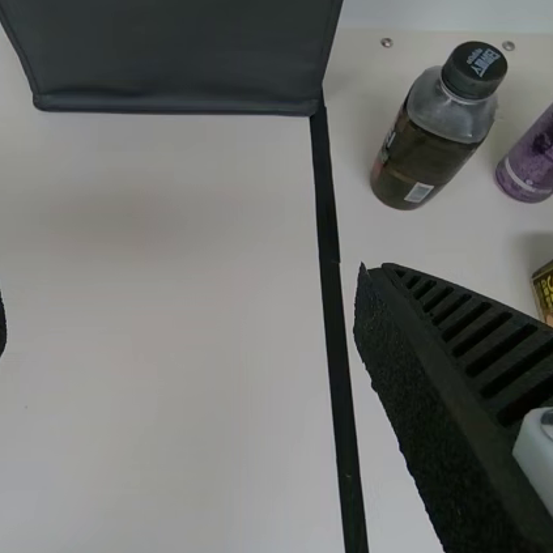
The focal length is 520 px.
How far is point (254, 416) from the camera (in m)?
0.41
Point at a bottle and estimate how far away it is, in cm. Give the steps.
Position in the image: (446, 115)
Opposite edges: (401, 106), (479, 145)
Size in the image = √((479 − 401)² + (145 − 106)²) = 87 px
Real size ≈ 6.5 cm
Distance from the camera = focal length × real size ÷ size in the image = 520 × 6.5 ÷ 87 = 38.9 cm
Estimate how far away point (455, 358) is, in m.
0.08
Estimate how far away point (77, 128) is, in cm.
53.2
